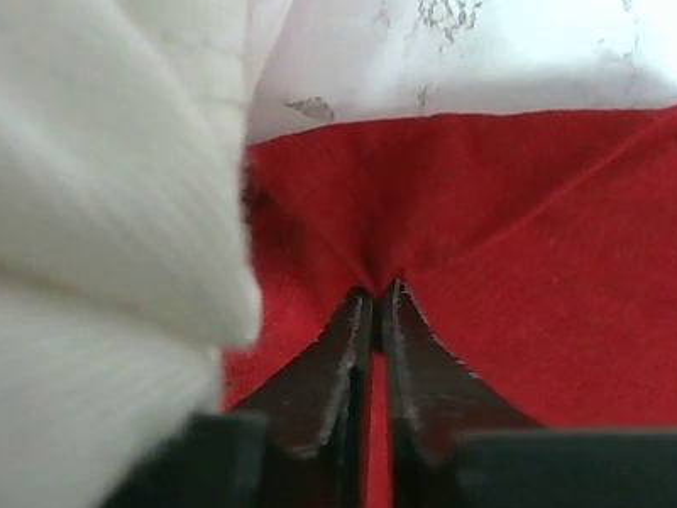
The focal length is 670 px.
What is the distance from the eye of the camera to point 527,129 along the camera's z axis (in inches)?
6.27

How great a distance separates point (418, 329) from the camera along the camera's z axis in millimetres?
112

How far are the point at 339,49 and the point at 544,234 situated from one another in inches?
2.65

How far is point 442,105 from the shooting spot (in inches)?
6.48

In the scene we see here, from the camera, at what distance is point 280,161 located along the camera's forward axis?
14.7cm

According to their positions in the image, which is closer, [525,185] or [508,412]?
[508,412]

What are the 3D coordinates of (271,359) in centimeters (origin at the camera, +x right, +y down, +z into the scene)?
(-1.7, 2.7, 17.2)

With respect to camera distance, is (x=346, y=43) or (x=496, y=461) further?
(x=346, y=43)

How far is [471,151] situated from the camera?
151 millimetres

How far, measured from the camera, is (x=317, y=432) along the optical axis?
0.072 meters

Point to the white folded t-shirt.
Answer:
(4, 148)

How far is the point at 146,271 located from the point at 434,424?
0.120ft

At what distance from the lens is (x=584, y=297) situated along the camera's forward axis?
162mm

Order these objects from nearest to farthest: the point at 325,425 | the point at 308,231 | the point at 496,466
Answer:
1. the point at 496,466
2. the point at 325,425
3. the point at 308,231

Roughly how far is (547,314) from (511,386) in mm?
23

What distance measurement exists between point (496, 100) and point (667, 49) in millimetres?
46

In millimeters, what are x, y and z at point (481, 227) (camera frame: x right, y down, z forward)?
(34, -6, 155)

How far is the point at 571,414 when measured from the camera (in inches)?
6.95
